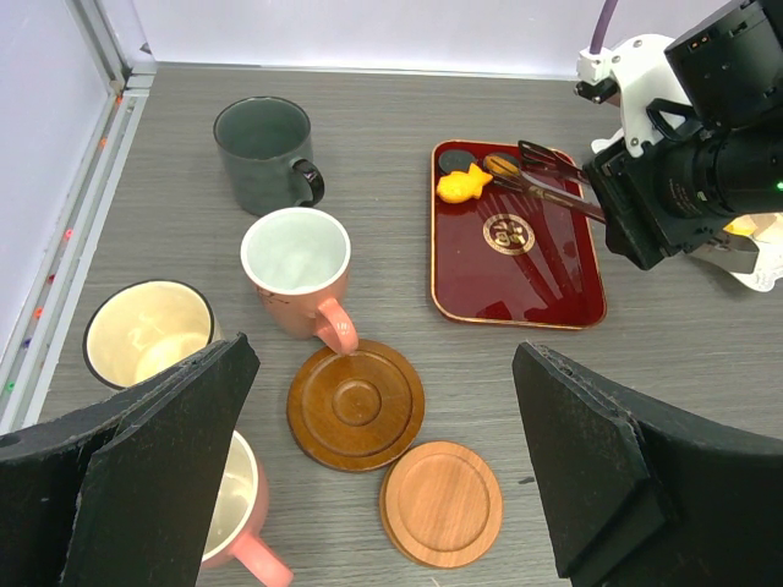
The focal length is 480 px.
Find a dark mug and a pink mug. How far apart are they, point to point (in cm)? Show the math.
Dark mug: at (262, 133), depth ≈ 49.0 cm
Pink mug: at (295, 253), depth ≈ 40.8 cm
Difference across the image ≈ 14.0 cm
Depth difference = 49.0 - 40.8 = 8.2 cm
Distance = sqrt(difference across the image^2 + depth difference^2) = sqrt(14.0^2 + 8.2^2) = 16.2 cm
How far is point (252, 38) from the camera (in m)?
0.63
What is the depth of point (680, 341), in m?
0.46
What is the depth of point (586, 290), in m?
0.48
